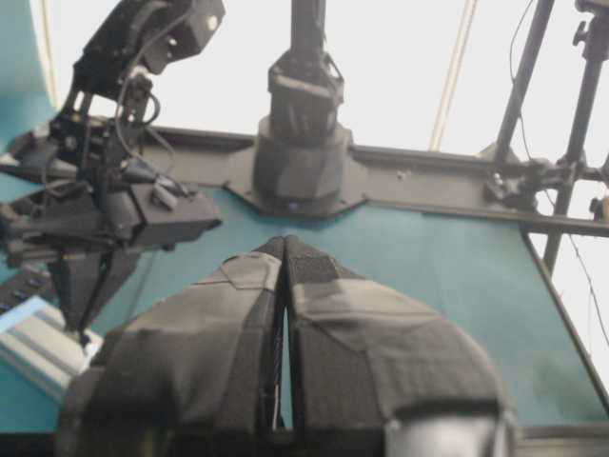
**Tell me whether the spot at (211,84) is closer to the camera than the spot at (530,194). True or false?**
False

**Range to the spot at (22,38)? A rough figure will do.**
88 cm

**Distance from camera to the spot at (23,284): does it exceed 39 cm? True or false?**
True

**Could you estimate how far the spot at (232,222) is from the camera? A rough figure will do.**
78 cm

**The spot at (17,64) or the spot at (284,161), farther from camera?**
The spot at (17,64)

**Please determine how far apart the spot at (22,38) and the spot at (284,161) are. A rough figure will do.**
44 cm

